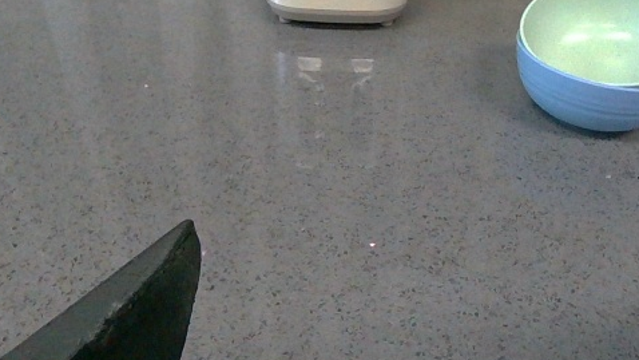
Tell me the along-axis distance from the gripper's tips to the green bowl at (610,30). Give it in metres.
0.357

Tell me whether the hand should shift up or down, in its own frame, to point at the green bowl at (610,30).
down

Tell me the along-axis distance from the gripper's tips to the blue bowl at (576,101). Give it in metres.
0.254

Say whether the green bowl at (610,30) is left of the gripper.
no

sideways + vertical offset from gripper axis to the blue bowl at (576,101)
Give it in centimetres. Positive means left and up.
(-13.8, -10.0)

